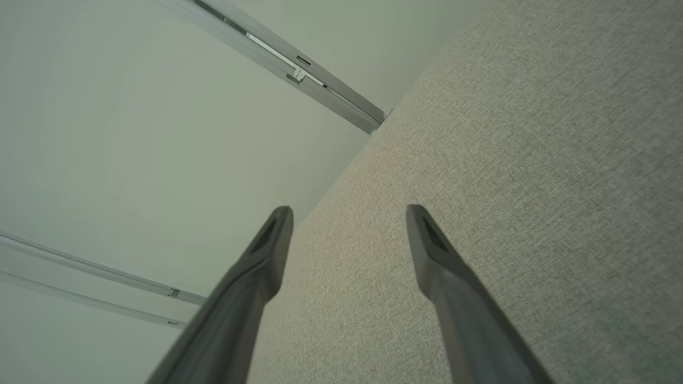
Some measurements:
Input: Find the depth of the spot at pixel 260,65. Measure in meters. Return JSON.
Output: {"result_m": 0.646}
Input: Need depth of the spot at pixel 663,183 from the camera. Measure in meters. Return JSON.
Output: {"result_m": 0.126}
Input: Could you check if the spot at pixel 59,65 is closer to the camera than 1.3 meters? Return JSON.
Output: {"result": true}
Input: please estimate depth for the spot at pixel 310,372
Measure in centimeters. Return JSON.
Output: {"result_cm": 28.5}
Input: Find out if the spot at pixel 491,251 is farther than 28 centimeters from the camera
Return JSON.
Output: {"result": false}
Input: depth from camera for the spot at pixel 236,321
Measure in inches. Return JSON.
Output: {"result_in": 2.6}
